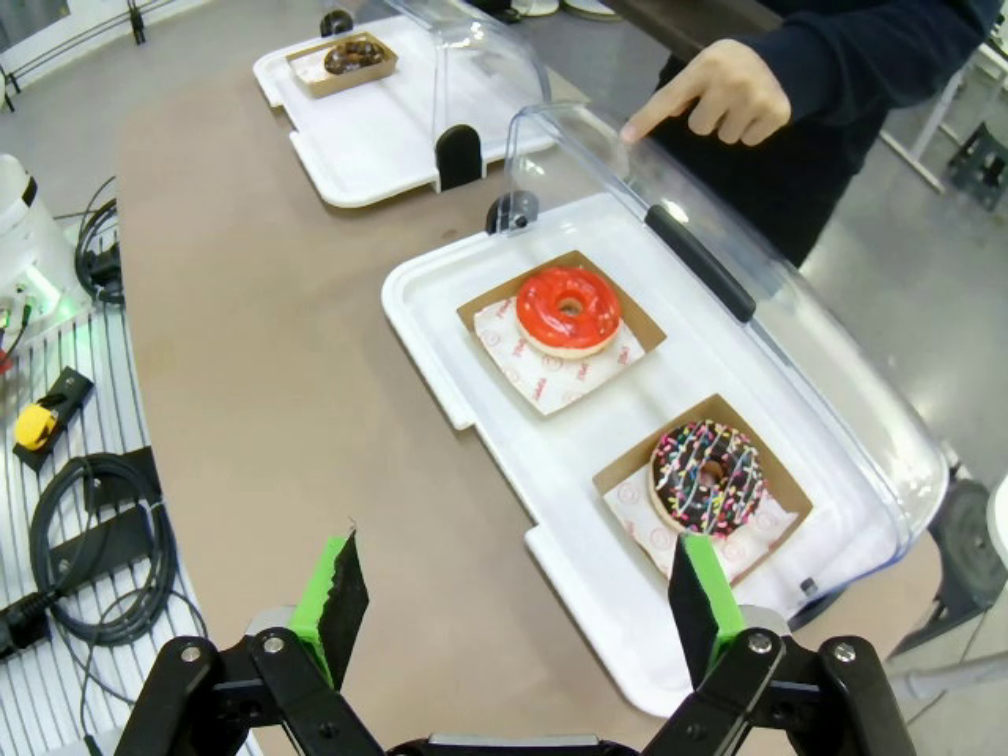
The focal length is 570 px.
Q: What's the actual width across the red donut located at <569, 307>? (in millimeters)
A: 91 mm.
